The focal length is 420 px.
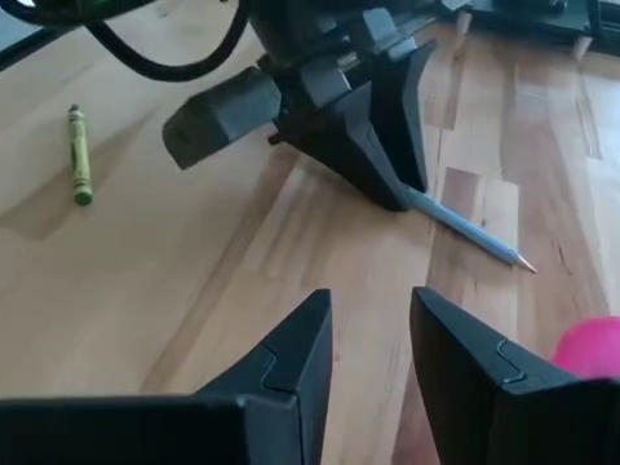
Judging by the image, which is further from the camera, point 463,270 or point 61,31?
point 61,31

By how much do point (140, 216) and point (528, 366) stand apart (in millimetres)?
201

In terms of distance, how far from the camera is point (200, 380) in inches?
6.49

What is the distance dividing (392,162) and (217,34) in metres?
0.213

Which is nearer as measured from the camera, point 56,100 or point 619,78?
point 56,100

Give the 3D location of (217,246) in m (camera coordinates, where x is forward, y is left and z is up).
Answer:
(0.210, 0.045, -0.007)

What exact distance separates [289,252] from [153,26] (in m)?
0.273

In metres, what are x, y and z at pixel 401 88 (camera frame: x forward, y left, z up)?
(0.227, -0.050, 0.079)

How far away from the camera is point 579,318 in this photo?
190mm

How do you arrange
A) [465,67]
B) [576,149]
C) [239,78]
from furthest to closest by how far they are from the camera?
1. [465,67]
2. [576,149]
3. [239,78]

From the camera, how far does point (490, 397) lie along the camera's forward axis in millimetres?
60

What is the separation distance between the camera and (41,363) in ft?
0.548

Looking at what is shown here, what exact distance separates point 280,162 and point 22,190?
14.0 cm

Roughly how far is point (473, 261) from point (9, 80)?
1.071 ft

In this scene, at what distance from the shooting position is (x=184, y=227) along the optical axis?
0.710 ft

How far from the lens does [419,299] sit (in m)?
0.096

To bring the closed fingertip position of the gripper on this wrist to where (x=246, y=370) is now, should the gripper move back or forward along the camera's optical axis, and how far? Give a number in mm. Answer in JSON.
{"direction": "back", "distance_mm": 44}

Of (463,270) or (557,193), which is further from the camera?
(557,193)

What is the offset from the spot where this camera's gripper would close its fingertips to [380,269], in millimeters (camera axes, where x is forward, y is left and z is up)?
(96, -19, 1)

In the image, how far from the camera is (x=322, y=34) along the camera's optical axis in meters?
0.193

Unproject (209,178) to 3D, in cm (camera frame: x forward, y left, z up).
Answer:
(24.2, 5.7, 3.1)

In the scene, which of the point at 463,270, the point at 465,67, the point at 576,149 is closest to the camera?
the point at 463,270

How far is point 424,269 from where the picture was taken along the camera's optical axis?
8.08 inches

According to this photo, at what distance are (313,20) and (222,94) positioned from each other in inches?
2.20

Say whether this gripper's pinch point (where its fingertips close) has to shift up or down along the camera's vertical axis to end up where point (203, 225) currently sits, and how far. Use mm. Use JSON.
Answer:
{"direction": "up", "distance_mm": 23}

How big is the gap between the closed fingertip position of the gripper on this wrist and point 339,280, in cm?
9.0

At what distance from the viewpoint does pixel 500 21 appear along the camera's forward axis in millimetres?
383
